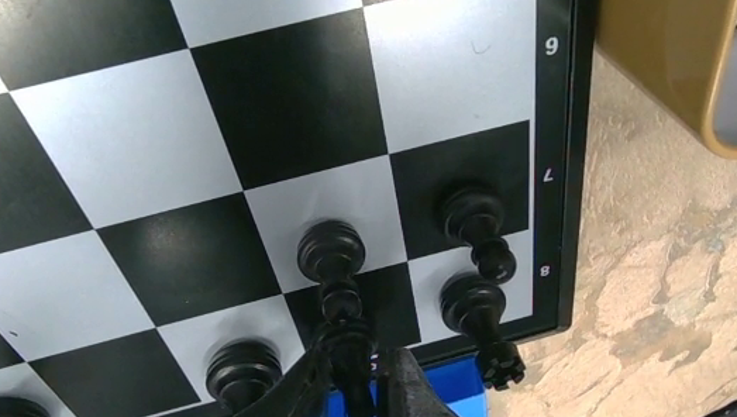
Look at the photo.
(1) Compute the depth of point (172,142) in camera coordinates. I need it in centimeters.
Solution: That's 12 cm.
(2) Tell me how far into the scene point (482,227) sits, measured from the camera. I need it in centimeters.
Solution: It's about 13 cm away.
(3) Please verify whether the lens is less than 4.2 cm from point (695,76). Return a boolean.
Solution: false
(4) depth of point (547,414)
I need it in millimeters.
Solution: Its depth is about 235 mm.
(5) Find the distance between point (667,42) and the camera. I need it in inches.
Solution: 4 in from the camera.
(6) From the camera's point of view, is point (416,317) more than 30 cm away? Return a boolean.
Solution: false
